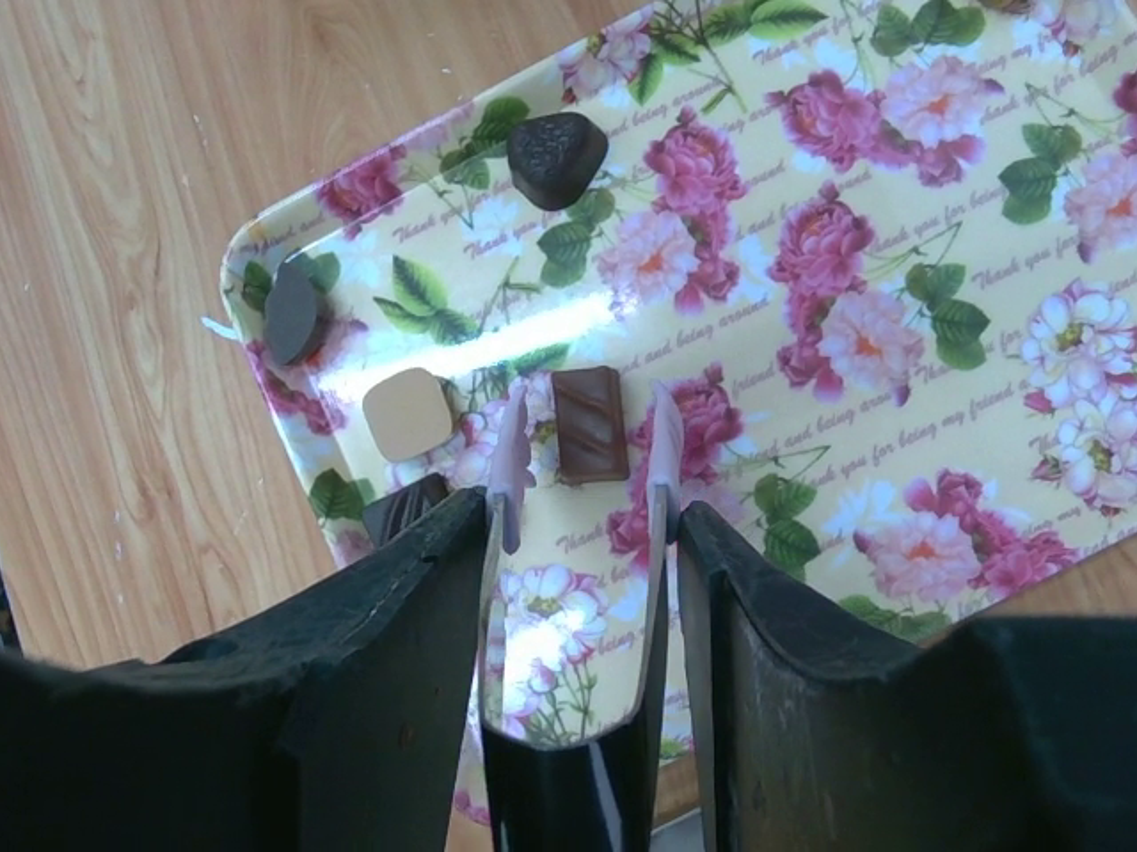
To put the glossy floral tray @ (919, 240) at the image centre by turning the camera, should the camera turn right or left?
right
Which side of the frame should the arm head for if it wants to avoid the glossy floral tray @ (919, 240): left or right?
left
